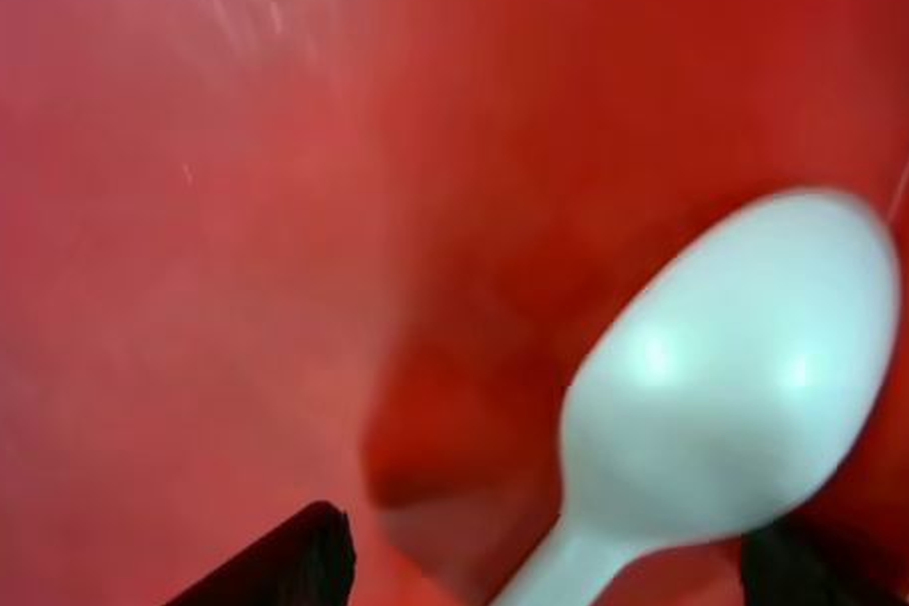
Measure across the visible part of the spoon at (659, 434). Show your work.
Real size ≈ 3.2 cm
Opposite edges: (586, 361), (753, 527)
Size in the image = √((753 − 586)² + (527 − 361)²) = 235 px
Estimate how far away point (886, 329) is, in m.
0.075
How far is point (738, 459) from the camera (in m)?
0.080
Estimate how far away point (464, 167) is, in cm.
8.0
